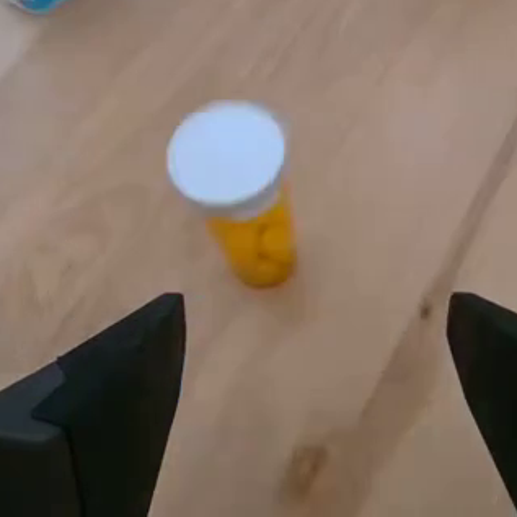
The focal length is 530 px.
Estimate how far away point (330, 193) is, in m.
0.18
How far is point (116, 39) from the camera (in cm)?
21.5
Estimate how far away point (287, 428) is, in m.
0.15
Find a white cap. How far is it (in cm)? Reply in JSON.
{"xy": [227, 149], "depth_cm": 11.7}
